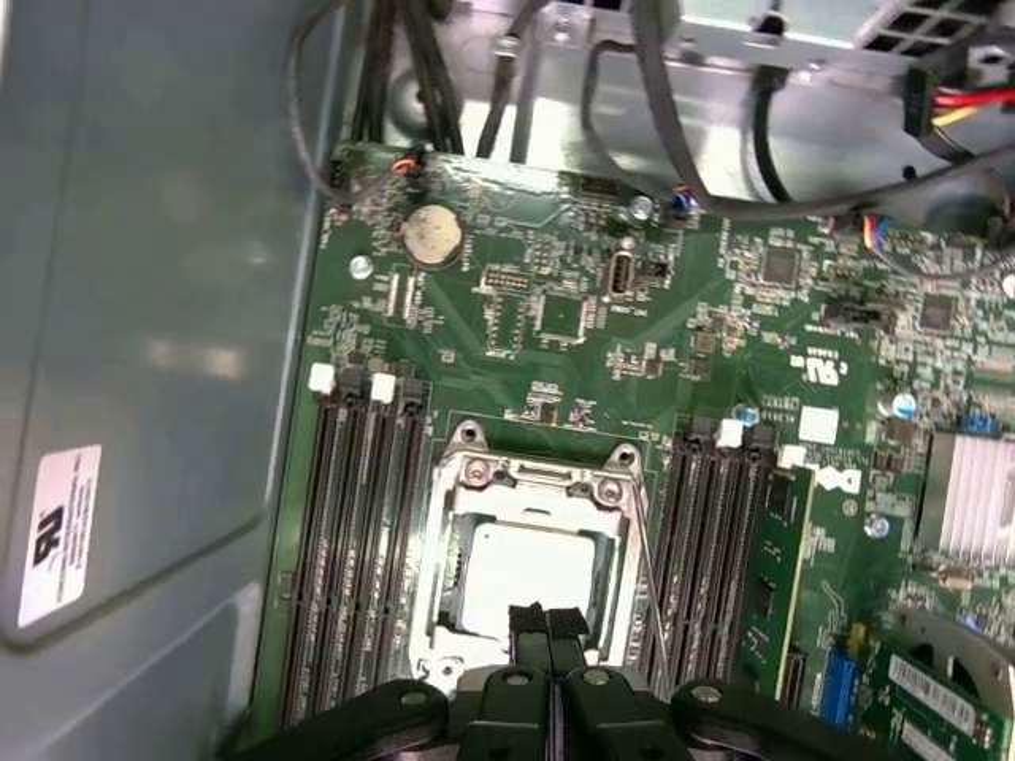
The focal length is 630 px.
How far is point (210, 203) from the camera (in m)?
0.148
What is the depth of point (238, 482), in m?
0.189
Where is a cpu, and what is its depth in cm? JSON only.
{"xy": [532, 573], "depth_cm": 21.4}
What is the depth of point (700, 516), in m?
0.218
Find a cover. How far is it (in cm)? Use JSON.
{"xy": [532, 473], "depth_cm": 21.5}
